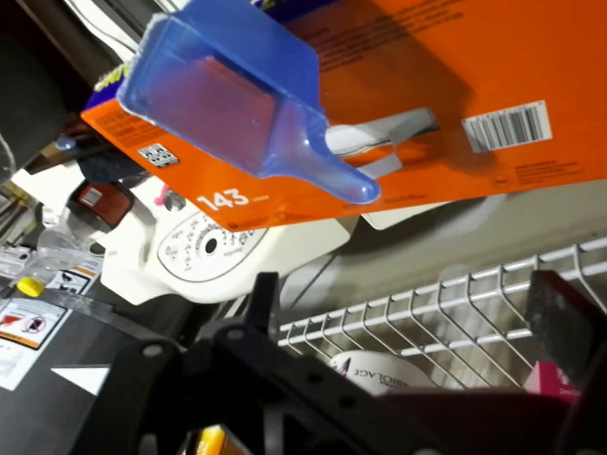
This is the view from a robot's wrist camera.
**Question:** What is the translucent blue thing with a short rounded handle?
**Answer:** It is a plastic scoop.

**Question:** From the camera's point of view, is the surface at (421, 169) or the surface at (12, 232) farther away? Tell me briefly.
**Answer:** The surface at (12, 232) sits farther back.

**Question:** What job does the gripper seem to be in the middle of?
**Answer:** It isn't clear, but the gripper may be reaching toward the items around the wire rack.

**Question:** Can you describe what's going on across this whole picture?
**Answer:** This is a tilted, close-up view of a cluttered household area, with a big orange box and a translucent blue scoop at the top. Below them are a white appliance with a round control dial and a white wire rack holding a few items. Dark gripper parts fill the bottom of the view, and more odds and ends are crowded together on the left.

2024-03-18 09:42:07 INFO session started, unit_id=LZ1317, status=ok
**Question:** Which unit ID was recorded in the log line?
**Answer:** LZ1317

